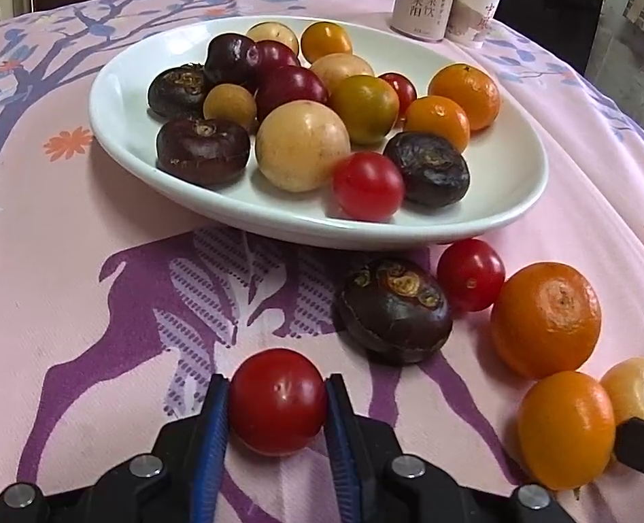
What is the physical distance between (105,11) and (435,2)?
15.07 inches

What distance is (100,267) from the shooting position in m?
0.151

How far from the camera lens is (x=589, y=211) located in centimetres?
23.8

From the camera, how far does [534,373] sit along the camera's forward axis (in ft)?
0.432

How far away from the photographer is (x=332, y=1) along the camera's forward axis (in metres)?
0.482

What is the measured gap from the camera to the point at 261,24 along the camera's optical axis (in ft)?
0.867

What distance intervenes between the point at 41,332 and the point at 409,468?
13.2cm

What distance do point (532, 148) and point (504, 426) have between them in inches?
6.14

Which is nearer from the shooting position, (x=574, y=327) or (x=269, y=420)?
(x=269, y=420)

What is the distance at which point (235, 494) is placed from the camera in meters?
0.106

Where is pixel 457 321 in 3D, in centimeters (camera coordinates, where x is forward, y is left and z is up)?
(16.2, -5.5, -2.3)

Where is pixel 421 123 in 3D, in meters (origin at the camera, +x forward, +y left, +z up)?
(0.203, -0.052, 0.071)

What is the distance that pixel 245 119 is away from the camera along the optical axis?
0.636 feet

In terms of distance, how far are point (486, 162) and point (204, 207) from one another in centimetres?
17.2

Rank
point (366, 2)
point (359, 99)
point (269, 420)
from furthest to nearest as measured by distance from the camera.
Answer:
point (366, 2), point (359, 99), point (269, 420)

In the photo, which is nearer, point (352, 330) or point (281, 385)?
point (281, 385)

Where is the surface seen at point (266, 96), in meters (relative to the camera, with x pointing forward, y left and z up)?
(0.194, 0.026, 0.082)

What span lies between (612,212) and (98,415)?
316 millimetres

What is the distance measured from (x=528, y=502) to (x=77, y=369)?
13.7 centimetres

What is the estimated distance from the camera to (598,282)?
0.636 feet

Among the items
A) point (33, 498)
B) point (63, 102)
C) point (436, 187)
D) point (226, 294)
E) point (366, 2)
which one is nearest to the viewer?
point (33, 498)

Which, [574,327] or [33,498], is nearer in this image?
[33,498]

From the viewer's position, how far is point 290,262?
0.169 metres
